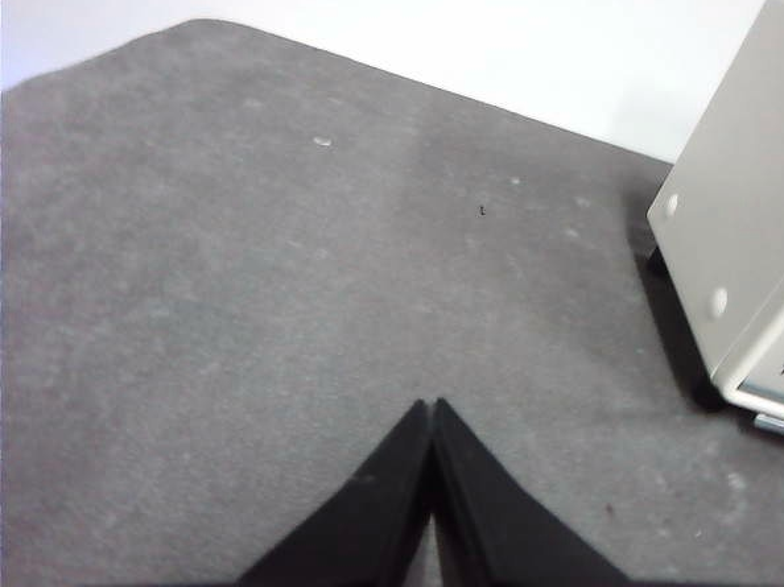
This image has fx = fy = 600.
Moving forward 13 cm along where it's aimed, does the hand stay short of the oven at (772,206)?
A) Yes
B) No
A
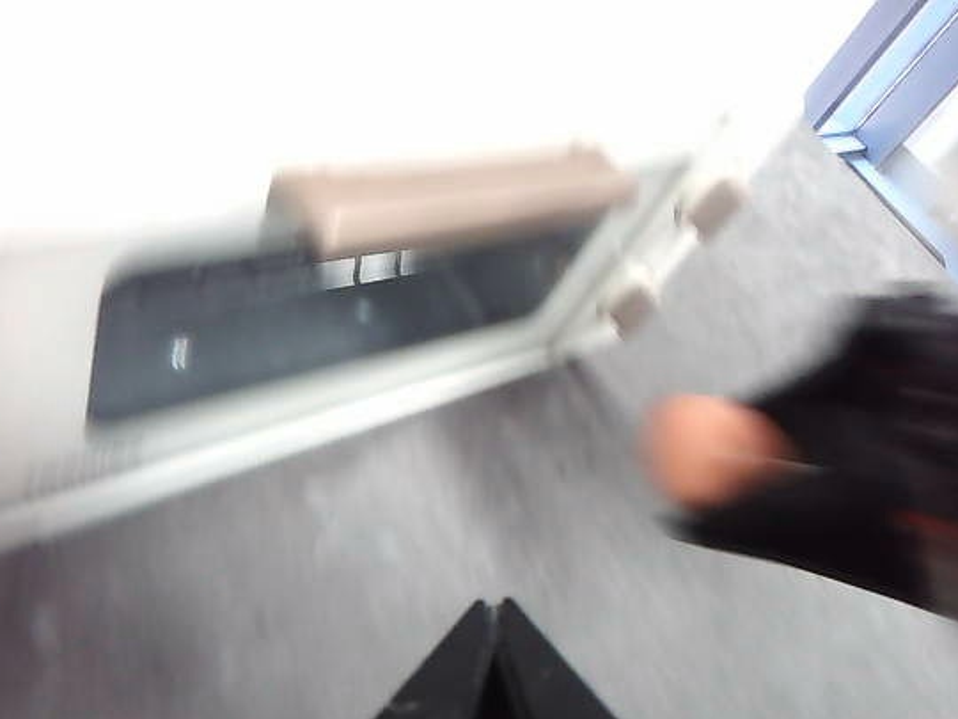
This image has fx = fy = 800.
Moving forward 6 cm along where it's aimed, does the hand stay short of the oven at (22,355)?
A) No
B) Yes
B
